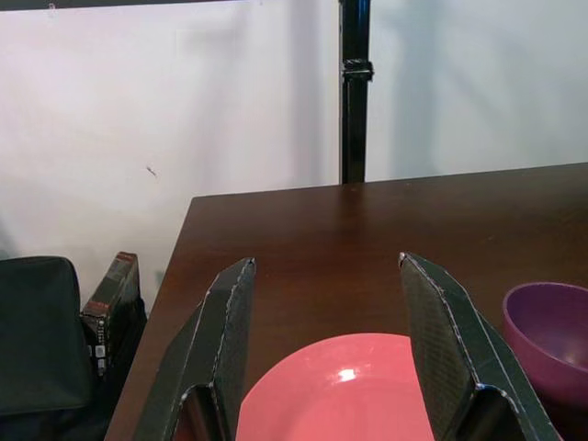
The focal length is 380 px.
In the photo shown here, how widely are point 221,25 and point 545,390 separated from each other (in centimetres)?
84.6

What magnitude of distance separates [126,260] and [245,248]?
575 millimetres

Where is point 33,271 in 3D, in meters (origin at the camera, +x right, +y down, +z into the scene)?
(-0.553, 0.110, 0.776)

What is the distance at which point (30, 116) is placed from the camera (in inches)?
33.12

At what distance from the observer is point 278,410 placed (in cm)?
26.6

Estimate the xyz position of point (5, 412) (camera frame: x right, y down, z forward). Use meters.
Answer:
(-0.601, 0.400, 0.768)

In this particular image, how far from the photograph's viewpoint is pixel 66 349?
76.3cm

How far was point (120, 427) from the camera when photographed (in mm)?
267

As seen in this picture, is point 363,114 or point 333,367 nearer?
point 333,367

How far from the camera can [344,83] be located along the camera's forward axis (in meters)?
0.70

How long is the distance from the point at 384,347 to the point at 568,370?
0.405 feet

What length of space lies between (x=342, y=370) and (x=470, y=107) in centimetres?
87.7

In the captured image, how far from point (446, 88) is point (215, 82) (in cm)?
56.5

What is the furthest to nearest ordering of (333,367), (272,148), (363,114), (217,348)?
1. (272,148)
2. (363,114)
3. (333,367)
4. (217,348)

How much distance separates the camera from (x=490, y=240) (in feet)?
1.55

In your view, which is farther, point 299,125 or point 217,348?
point 299,125

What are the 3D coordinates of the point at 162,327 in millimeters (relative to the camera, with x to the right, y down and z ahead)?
(-130, 104, 357)

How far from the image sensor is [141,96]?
2.789 ft

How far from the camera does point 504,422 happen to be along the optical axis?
66 millimetres

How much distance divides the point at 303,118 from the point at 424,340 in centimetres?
87.0

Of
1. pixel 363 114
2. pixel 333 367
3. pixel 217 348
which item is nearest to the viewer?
pixel 217 348

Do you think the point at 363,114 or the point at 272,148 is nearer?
the point at 363,114

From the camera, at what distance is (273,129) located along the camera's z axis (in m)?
0.92
